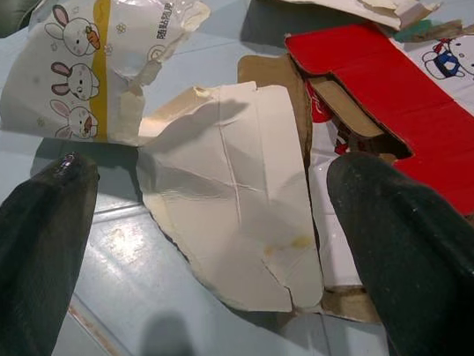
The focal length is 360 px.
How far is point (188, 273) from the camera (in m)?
0.14
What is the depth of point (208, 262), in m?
0.14
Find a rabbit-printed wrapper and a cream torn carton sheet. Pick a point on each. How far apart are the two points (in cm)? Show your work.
Rabbit-printed wrapper: at (87, 63), depth ≈ 14.3 cm
Cream torn carton sheet: at (236, 178), depth ≈ 13.7 cm
Difference across the image ≈ 7.5 cm
Depth difference = 14.3 - 13.7 = 0.6 cm
Total distance = √(difference across the image² + depth difference²) = √(7.5² + 0.6²) = 7.5 cm
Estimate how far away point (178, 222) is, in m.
0.15
